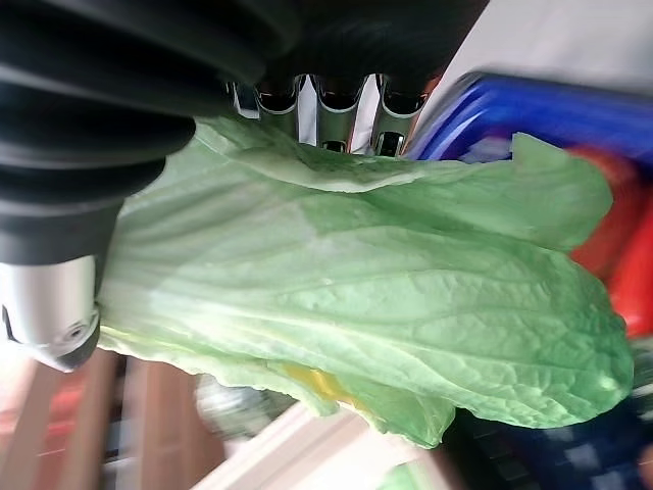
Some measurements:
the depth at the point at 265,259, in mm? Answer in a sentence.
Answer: The point at 265,259 appears at a camera distance of 91 mm.
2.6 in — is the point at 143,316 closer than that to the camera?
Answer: No.
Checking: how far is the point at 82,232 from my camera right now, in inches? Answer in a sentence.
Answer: In this image, the depth of the point at 82,232 is roughly 2.6 in.
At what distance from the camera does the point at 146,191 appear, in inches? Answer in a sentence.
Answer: The point at 146,191 is at a depth of 3.4 in.
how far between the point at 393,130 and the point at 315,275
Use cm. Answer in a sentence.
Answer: The 3D distance between the point at 393,130 and the point at 315,275 comes to 6.6 cm.
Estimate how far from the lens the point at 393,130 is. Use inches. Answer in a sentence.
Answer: The estimated depth of the point at 393,130 from the camera is 4.7 in.
